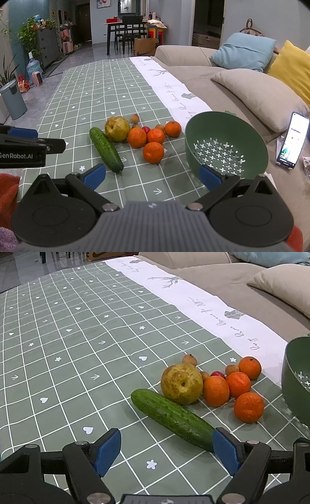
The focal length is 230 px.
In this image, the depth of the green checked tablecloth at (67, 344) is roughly 46.9 centimetres.
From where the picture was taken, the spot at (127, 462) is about 28.6 centimetres away.
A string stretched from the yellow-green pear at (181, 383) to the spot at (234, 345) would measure 21.3 centimetres.
